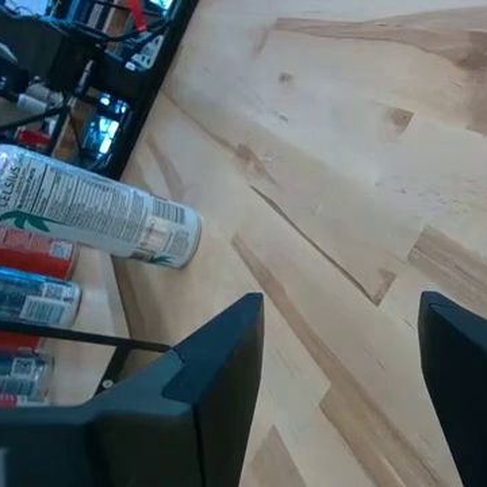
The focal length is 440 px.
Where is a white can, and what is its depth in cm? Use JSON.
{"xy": [46, 198], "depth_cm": 29.8}
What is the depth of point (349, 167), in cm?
25.3
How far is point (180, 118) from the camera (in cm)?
53.4
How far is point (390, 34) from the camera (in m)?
0.256
